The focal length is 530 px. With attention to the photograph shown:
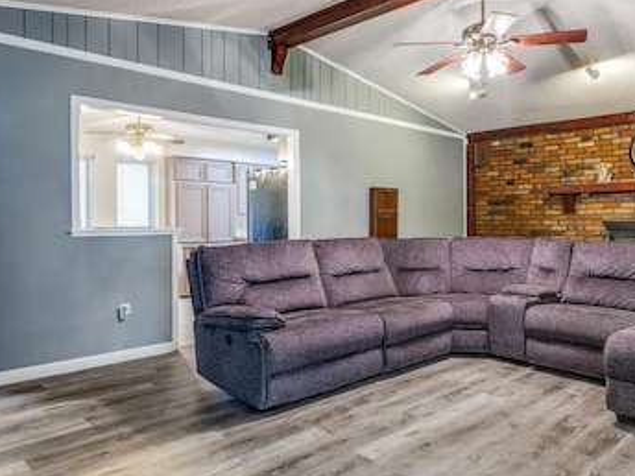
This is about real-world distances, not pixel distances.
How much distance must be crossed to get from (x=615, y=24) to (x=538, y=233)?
2976 millimetres

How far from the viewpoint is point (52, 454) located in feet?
8.80

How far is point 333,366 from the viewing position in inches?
134

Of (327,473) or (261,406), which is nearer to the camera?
(327,473)

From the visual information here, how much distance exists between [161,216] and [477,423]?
6.21 metres

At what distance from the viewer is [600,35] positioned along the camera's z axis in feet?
14.5

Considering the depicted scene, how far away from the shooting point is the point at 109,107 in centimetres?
428

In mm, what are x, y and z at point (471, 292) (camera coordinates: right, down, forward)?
(1403, 491, 4722)

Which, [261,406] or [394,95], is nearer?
[261,406]

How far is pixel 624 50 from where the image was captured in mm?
4575

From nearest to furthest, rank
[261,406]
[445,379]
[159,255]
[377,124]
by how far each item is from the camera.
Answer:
1. [261,406]
2. [445,379]
3. [159,255]
4. [377,124]

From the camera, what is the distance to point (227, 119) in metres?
4.97

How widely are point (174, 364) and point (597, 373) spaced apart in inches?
122

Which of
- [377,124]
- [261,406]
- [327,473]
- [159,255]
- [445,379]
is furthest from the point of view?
[377,124]

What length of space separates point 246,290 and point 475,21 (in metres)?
3.00

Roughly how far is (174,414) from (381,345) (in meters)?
1.40

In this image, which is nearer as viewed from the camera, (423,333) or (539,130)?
(423,333)

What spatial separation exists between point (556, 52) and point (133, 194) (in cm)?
615

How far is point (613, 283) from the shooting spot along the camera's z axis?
3.84 metres

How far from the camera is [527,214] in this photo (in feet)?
22.1

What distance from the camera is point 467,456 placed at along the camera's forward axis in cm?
251

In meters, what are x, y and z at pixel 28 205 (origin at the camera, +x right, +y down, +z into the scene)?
(-2.05, -0.23, 3.92)

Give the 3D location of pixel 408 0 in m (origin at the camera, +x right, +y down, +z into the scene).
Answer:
(0.70, -1.80, 3.95)
